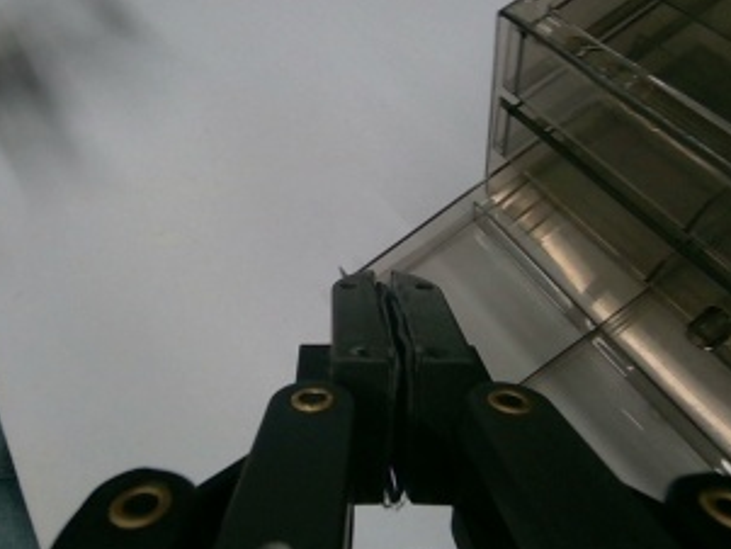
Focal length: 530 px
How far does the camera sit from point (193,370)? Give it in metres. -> Roughly 0.246 metres.
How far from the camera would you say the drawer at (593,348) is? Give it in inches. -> The drawer at (593,348) sits about 8.7 inches away.
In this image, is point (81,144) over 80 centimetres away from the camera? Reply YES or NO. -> NO
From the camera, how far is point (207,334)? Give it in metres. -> It's roughly 0.253 metres from the lens.
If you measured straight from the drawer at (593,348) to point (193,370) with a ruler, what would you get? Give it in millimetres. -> Roughly 177 millimetres.
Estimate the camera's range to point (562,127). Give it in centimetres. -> Depth: 17.7 centimetres.
